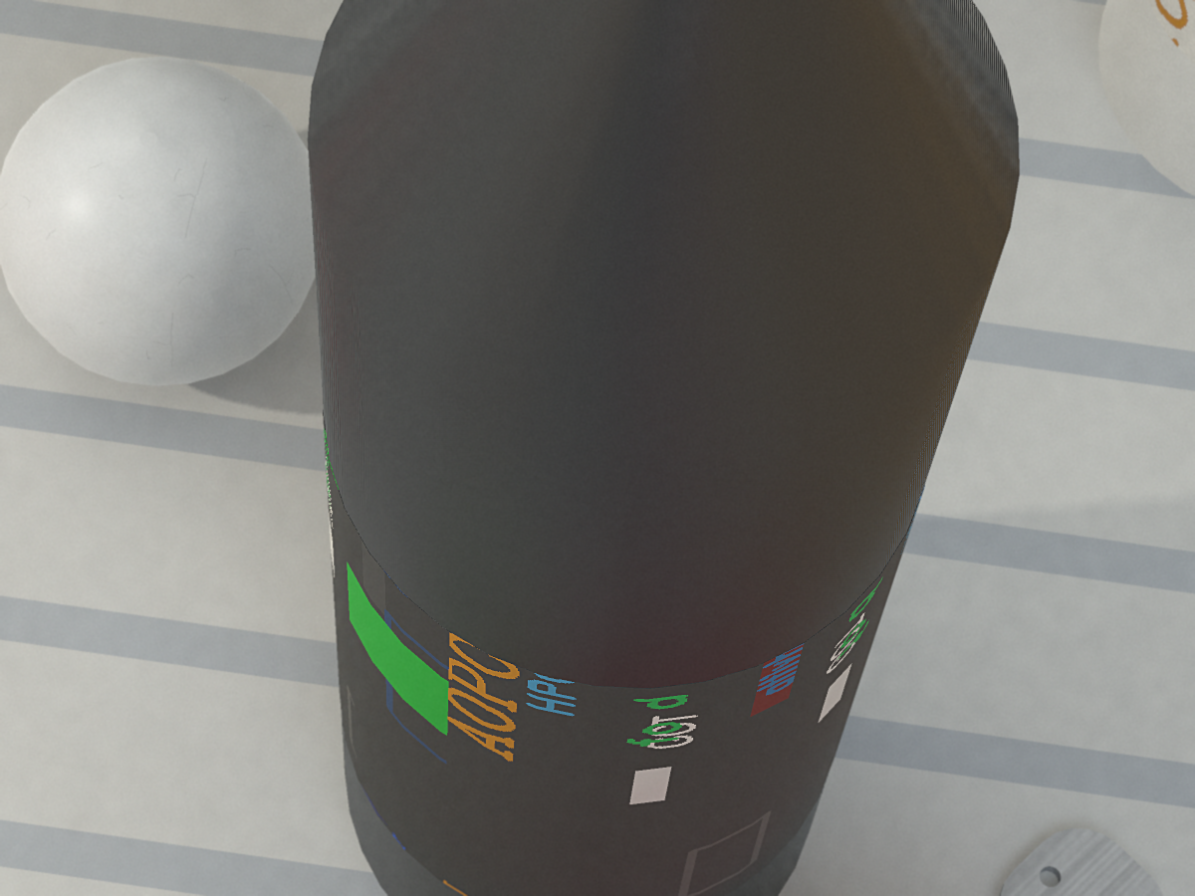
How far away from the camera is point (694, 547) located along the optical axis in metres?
0.421

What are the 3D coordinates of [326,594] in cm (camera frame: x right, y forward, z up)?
(-5.1, 63.6, -2.8)

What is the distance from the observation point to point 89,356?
0.621 metres

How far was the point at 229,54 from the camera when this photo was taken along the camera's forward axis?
68.5 cm

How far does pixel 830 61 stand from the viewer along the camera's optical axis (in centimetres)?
37.0

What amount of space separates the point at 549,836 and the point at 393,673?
43 mm

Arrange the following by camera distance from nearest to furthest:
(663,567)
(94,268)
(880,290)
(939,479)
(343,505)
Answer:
1. (880,290)
2. (663,567)
3. (343,505)
4. (94,268)
5. (939,479)

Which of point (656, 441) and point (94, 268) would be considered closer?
point (656, 441)

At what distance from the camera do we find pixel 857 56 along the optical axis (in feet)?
1.224

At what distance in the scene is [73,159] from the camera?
0.606 metres

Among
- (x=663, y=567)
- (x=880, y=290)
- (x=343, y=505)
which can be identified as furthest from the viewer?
(x=343, y=505)

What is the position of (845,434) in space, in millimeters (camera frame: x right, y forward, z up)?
(30, 404, 2)

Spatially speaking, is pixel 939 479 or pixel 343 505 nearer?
pixel 343 505

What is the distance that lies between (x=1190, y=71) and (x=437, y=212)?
0.298 meters

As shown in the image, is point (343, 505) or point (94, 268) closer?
point (343, 505)

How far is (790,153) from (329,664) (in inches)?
10.89

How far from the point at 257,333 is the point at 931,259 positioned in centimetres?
24.8

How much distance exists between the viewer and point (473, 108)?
1.245 ft

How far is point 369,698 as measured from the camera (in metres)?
0.528

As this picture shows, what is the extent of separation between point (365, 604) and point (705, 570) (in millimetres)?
80

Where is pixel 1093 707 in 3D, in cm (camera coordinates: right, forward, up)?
(9.4, 63.4, -4.9)

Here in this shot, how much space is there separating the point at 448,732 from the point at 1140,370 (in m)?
0.215

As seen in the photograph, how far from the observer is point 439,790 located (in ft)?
1.740
